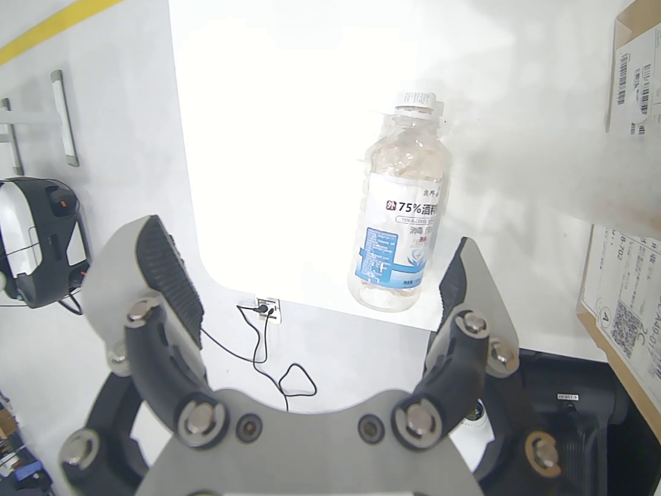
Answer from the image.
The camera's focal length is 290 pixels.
<question>Determine whether the bottle is narrower than 110 millimeters. Write 1 for yes and 0 for no.</question>
<answer>1</answer>
<question>Give an estimate of the overall length of the bottle. I need it in millimeters.</question>
<answer>176 millimeters.</answer>
